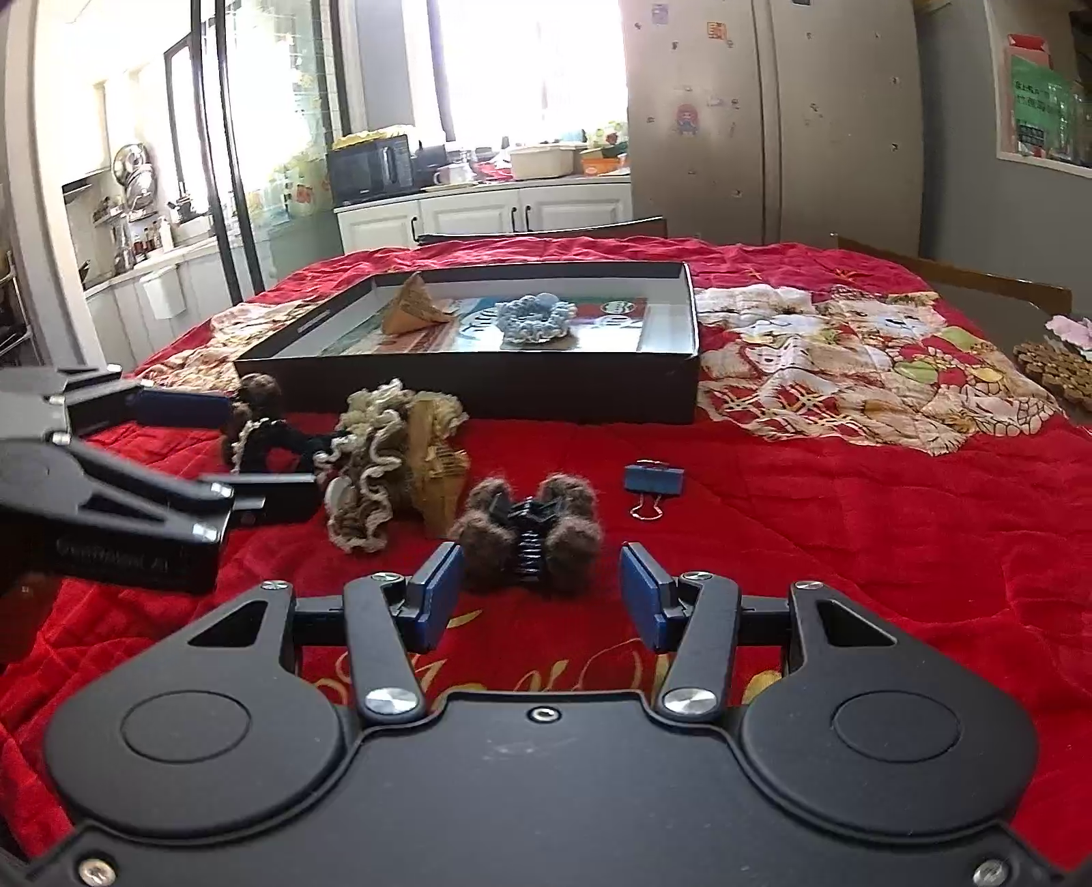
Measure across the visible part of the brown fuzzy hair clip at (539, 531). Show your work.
Actual span ≈ 5.2 cm
Edges: (453, 526), (602, 535)
Apparent span = sqrt((602 - 453)^2 + (535 - 526)^2) = 149 px
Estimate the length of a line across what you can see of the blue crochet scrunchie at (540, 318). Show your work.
Actual span ≈ 6.2 cm
Edges: (495, 324), (576, 313)
Apparent span = sqrt((576 - 495)^2 + (324 - 313)^2) = 82 px
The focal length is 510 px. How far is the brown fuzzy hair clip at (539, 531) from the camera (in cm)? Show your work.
Depth = focal length * actual span / apparent span = 510 * 5.2 / 149 = 17.8 cm
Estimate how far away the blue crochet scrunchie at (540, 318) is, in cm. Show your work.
Depth = focal length * actual span / apparent span = 510 * 6.2 / 82 = 38.6 cm
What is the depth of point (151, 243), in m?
2.758
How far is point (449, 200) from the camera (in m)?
1.899
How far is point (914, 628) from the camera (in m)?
0.134
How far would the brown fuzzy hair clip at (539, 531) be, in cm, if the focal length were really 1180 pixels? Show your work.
Depth = focal length * actual span / apparent span = 1180 * 5.2 / 149 = 41.2 cm
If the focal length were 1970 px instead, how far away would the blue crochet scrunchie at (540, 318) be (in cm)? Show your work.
Depth = focal length * actual span / apparent span = 1970 * 6.2 / 82 = 149.0 cm
